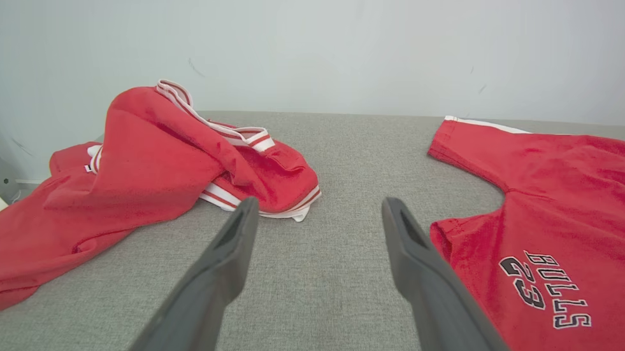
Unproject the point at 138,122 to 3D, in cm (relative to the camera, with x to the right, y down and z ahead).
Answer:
(-16.6, -5.1, 29.6)

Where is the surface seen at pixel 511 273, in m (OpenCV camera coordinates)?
(0.136, 0.067, 0.210)

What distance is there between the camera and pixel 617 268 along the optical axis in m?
0.228

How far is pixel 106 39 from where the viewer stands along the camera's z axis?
1.856 feet

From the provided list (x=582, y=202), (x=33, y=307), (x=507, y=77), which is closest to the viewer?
(x=33, y=307)

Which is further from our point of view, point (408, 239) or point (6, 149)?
point (6, 149)

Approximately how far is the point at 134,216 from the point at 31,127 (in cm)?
65.3

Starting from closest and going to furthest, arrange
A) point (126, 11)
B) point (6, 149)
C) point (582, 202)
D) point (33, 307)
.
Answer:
point (33, 307) < point (582, 202) < point (126, 11) < point (6, 149)

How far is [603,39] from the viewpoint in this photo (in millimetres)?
554

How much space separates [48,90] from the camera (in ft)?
2.037

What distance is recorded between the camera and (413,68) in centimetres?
59.0

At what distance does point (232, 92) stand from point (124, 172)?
421 mm

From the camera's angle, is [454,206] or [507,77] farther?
[507,77]

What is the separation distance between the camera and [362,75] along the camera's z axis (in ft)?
1.966

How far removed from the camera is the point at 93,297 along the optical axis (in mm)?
214

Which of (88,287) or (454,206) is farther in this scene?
(454,206)

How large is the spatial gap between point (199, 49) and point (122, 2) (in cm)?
14.7

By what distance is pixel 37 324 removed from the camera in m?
0.200

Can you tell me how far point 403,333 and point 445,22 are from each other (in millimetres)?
541

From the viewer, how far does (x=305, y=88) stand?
615mm

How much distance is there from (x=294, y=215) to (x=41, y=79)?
672mm

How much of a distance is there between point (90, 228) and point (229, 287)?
214 millimetres

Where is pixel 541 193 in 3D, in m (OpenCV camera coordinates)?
(0.213, 0.017, 0.284)
